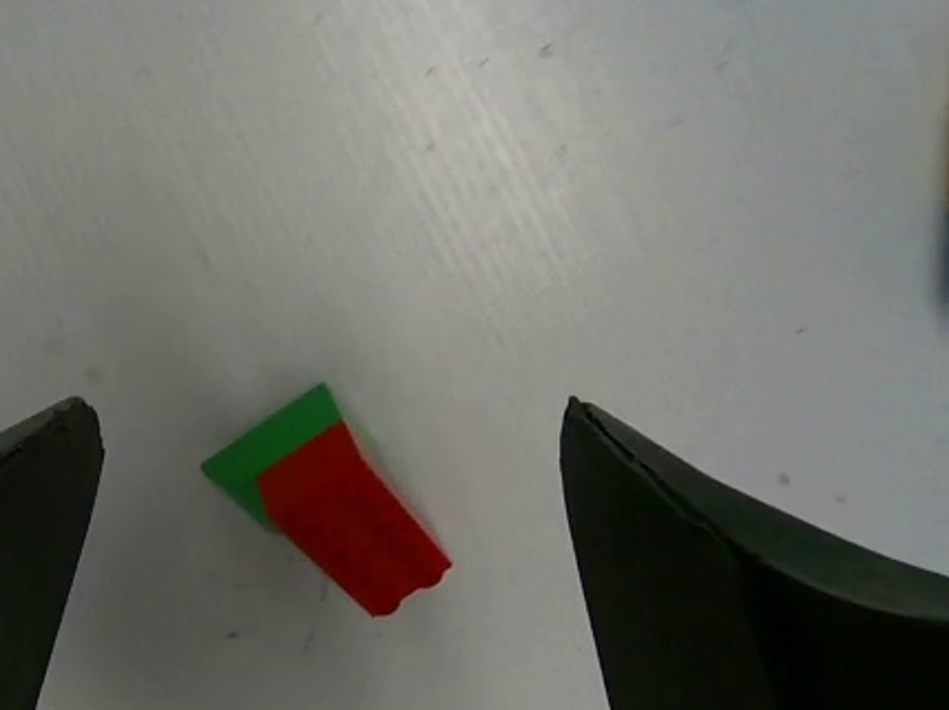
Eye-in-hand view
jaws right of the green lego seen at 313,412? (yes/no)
yes

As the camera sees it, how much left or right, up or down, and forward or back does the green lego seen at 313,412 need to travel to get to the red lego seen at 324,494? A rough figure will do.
4 millimeters right, 21 millimeters down, 21 millimeters back

